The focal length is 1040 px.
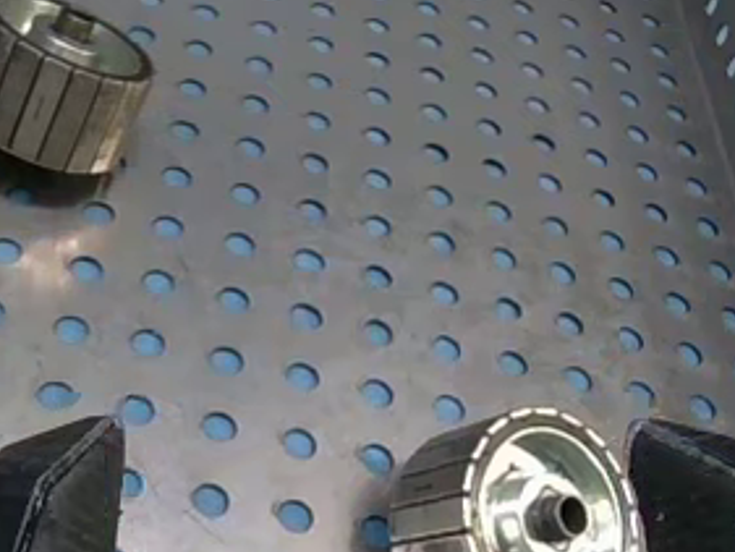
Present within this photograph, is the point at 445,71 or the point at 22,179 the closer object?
the point at 22,179

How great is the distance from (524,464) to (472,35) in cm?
15.7

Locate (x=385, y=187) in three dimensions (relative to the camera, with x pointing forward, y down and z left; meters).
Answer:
(0.241, -0.020, -0.004)

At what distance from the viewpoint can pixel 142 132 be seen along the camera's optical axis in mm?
222

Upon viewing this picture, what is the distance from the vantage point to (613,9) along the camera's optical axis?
0.334 m

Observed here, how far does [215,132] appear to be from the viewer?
230mm

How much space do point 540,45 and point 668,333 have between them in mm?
101

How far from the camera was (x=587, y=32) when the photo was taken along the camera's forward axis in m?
0.317

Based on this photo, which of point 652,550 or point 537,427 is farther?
point 537,427

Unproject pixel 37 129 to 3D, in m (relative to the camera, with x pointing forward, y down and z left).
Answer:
(0.186, -0.027, 0.060)

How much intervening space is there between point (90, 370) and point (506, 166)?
0.124 m

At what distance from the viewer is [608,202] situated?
268mm

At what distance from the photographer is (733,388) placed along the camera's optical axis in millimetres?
234

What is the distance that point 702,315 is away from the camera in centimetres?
24.8

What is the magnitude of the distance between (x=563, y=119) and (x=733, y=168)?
0.051 m

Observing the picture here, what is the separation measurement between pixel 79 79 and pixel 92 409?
0.059 metres

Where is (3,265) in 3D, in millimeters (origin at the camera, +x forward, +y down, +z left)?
(185, -2, 67)

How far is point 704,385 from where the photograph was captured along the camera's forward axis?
23.2cm

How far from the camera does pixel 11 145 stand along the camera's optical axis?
0.188m

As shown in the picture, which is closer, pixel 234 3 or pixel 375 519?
pixel 375 519

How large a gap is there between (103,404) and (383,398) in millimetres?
55

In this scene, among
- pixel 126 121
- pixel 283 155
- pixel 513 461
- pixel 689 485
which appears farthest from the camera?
pixel 283 155

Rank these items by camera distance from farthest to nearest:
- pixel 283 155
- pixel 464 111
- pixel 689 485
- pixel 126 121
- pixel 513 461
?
pixel 464 111 → pixel 283 155 → pixel 126 121 → pixel 513 461 → pixel 689 485
